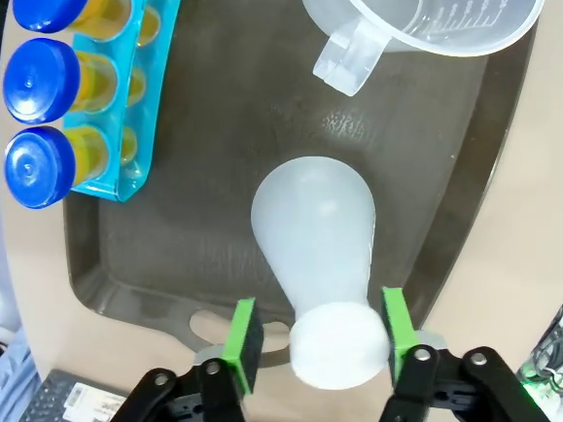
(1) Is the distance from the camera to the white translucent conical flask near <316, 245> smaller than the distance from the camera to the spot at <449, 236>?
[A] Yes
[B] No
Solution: [A] Yes
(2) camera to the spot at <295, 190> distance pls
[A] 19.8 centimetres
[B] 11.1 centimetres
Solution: [A] 19.8 centimetres
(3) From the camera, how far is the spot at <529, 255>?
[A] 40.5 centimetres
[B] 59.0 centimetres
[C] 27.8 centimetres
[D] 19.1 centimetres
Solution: [C] 27.8 centimetres
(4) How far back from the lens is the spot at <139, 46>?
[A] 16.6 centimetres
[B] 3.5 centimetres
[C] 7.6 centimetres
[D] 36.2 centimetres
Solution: [A] 16.6 centimetres
